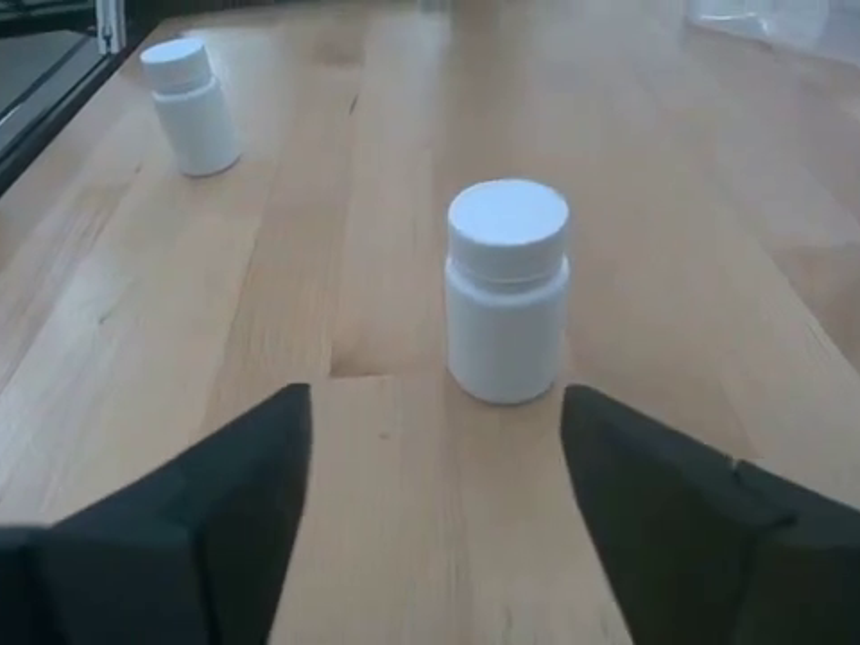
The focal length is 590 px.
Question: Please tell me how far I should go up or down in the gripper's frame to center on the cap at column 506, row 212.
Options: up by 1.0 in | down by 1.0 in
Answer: up by 1.0 in

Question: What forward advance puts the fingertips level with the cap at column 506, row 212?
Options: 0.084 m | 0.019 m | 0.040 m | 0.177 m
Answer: 0.084 m

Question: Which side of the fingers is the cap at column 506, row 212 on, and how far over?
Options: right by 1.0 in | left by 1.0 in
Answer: right by 1.0 in

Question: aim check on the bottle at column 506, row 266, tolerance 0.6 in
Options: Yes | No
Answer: No

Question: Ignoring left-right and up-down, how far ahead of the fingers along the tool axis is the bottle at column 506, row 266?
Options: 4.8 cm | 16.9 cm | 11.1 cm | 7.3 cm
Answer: 7.3 cm

